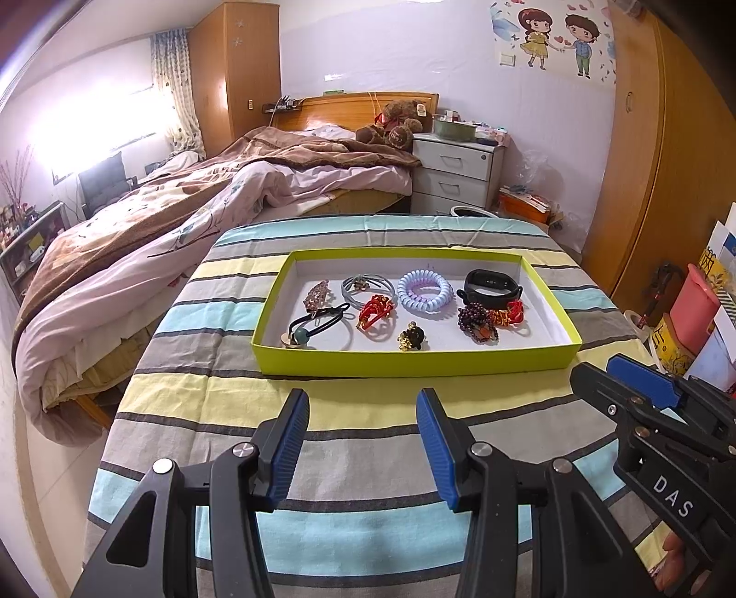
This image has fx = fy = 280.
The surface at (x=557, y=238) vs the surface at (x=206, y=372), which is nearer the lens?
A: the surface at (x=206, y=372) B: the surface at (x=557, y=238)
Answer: A: the surface at (x=206, y=372)
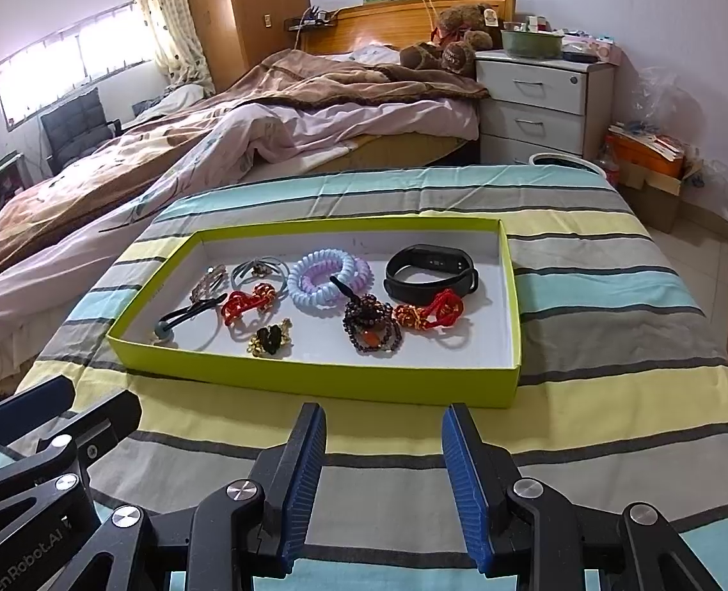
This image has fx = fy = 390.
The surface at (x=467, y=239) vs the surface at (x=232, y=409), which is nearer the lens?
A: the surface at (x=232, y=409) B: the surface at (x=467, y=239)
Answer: A: the surface at (x=232, y=409)
